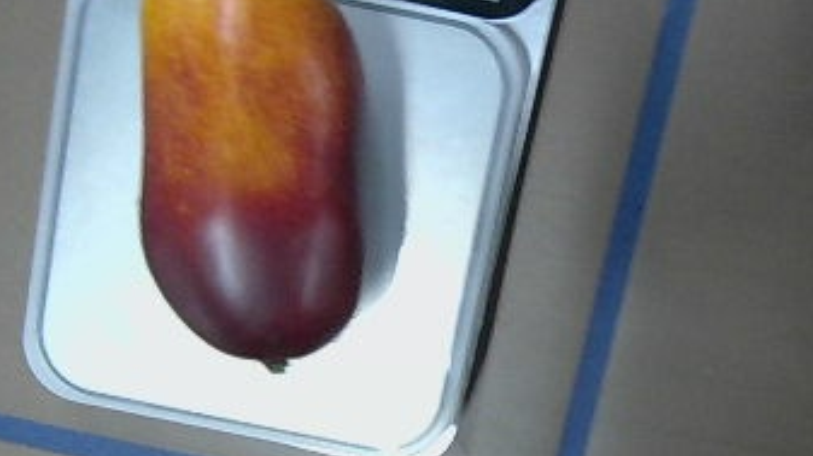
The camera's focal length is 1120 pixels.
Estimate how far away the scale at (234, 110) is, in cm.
35.0
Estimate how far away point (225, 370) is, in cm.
36.5
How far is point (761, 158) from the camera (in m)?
0.383
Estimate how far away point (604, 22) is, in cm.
37.7
